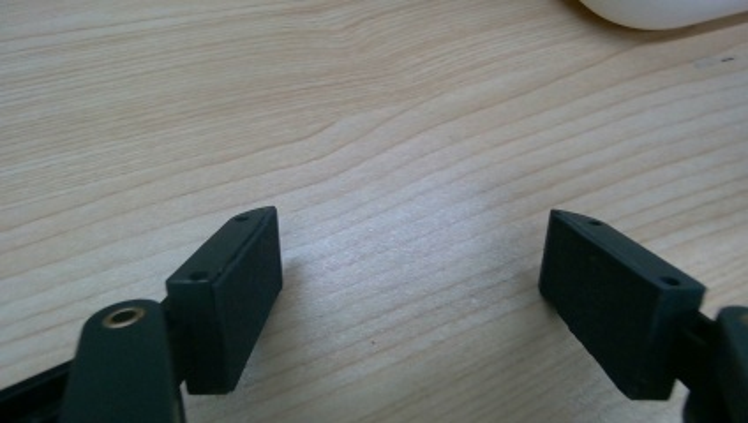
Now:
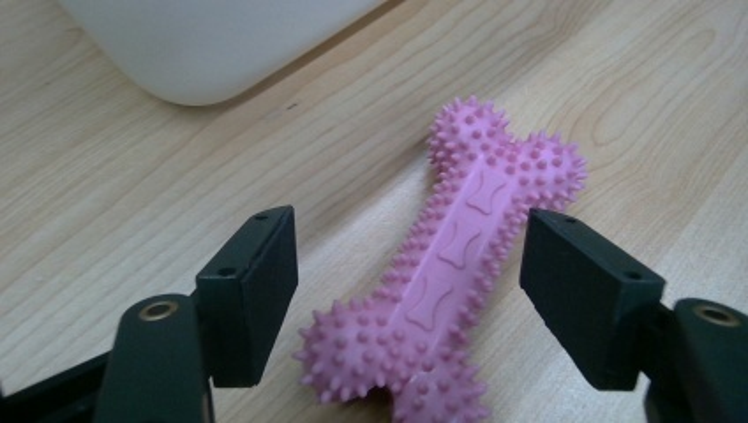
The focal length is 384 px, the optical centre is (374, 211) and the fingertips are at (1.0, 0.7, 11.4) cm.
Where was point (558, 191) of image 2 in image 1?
out of view
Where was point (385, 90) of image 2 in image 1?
out of view
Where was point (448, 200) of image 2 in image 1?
out of view
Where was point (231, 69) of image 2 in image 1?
out of view
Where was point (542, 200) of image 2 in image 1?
out of view
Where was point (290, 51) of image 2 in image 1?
out of view
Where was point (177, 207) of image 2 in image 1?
[599, 116]
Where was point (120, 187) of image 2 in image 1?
[533, 80]
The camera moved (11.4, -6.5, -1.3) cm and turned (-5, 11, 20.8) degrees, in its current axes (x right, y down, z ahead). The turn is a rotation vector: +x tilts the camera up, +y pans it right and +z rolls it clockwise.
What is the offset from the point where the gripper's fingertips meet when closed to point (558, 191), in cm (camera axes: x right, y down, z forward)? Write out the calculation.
Match in image 1: out of view, so can't triangulate
Estimated depth ≈ 12.9 cm
Right of the camera = (x − centre x) × depth ÷ focal length = (558 − 374) × 12.9 ÷ 384 = 6.2 cm
Down from the camera = (y − centre y) × depth ÷ focal length = (191 − 211) × 12.9 ÷ 384 = -0.7 cm
From the fingertips = (right, down, depth) − fingertips = (6.2, -0.7, 12.9) − (1.0, 0.7, 11.4) = (5.2, -1.4, 1.5) cm
Between the fingers? no
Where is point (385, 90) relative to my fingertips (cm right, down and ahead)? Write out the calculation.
Match in image 1: out of view, so can't triangulate
Estimated depth ≈ 18.0 cm
Right of the camera = (x − centre x) × depth ÷ focal length = (385 − 374) × 18.0 ÷ 384 = 0.5 cm
Down from the camera = (y − centre y) × depth ÷ focal length = (90 − 211) × 18.0 ÷ 384 = -5.7 cm
From the fingertips = (right, down, depth) − fingertips = (0.5, -5.7, 18.0) − (1.0, 0.7, 11.4) = (-0.5, -6.4, 6.6) cm
Between the fingers? no
